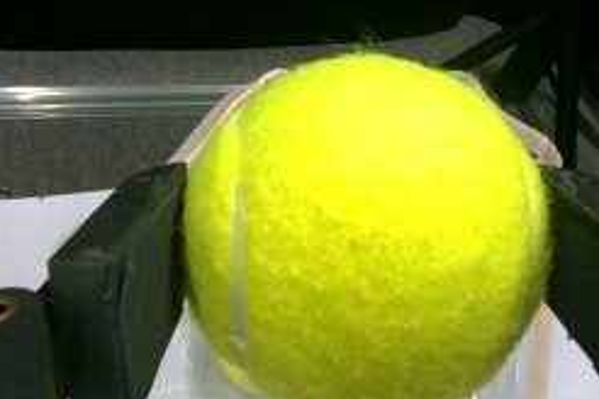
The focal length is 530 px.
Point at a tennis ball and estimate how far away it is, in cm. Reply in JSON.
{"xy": [368, 220], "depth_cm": 7.2}
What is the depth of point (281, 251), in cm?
7.5
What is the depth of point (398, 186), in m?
0.073
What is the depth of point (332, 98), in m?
0.080
